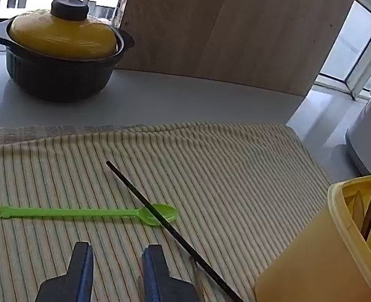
- viewer distance to the yellow-lidded black pot at pixel (61, 48): 35.0 centimetres
- the container at pixel (341, 276) distance to camera: 21.3 centimetres
- the dark chopstick at pixel (188, 247) distance to camera: 30.6 centimetres
- the green spoon at pixel (88, 214) camera distance: 29.1 centimetres
- distance from the yellow-lidded black pot at pixel (61, 48) to the green spoon at pixel (88, 214): 19.9 centimetres
- nearer item, the point at (16, 21) vs the point at (364, 165): the point at (16, 21)
